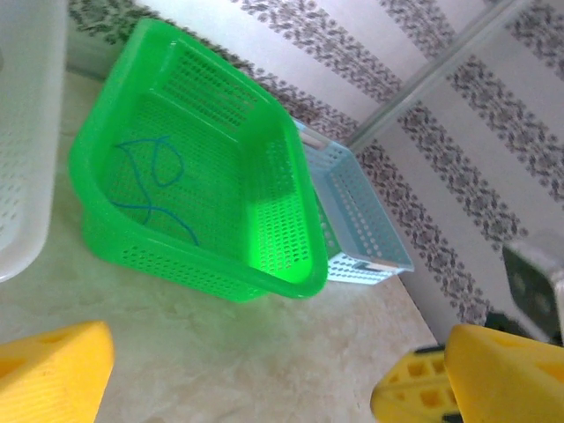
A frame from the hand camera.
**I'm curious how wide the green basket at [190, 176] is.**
26.2 cm.

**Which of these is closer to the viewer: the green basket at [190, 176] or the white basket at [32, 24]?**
The white basket.

